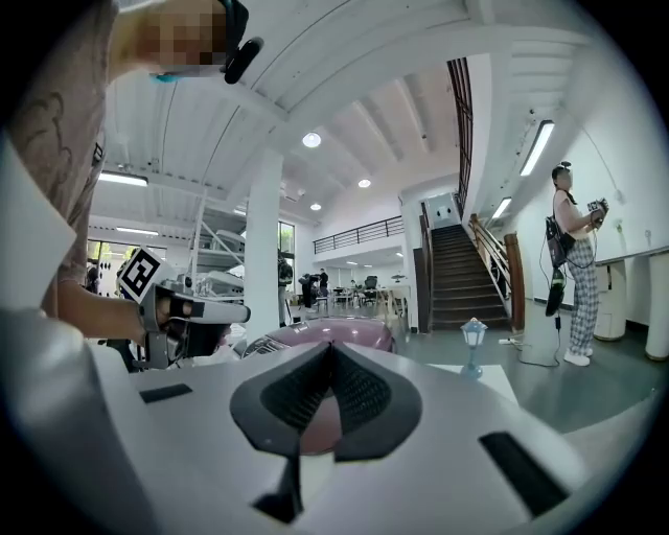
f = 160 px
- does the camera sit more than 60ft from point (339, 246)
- Nope.
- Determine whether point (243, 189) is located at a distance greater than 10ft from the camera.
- Nope.
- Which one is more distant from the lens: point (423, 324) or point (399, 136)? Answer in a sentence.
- Point (399, 136) is further away.
